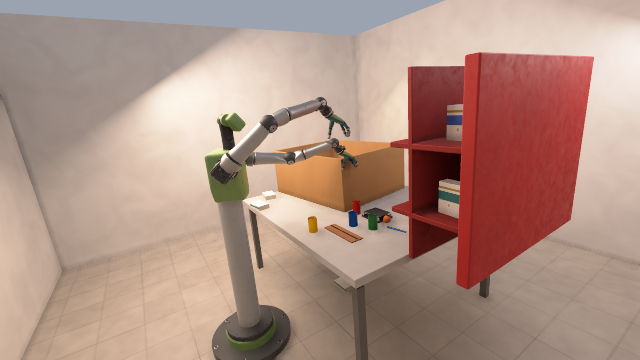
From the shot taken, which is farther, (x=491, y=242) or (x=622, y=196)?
(x=622, y=196)

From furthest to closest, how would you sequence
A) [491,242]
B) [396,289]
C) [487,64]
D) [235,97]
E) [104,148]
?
[235,97] > [104,148] > [396,289] > [491,242] > [487,64]

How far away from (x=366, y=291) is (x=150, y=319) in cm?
175.8

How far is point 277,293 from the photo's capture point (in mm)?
2489

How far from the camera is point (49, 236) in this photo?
3.08 metres

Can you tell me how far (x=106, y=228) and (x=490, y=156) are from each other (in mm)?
3907

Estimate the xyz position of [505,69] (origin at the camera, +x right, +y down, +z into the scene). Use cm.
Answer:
(70.6, -42.0, 109.6)

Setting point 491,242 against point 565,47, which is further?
point 565,47

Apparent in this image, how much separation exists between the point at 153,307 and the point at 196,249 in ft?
3.37

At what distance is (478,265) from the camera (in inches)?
48.84

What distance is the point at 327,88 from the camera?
15.186 ft

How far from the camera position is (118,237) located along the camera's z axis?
342.7 centimetres

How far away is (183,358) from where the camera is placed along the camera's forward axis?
190.3 cm

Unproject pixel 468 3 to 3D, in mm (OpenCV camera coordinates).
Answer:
(1629, -1936, 3159)

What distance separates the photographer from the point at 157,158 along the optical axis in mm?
3507

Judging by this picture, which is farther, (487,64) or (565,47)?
(565,47)

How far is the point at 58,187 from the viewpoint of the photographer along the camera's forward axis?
3.06 meters

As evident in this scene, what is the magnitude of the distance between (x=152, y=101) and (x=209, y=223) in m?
1.69

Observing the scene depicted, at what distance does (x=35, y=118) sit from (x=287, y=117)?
3.02 metres

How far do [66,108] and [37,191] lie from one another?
0.91 m

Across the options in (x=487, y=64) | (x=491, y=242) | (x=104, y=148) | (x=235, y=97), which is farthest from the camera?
(x=235, y=97)

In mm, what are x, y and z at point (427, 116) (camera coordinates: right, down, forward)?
(515, -304, 1379)

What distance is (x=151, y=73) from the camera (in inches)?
131.12
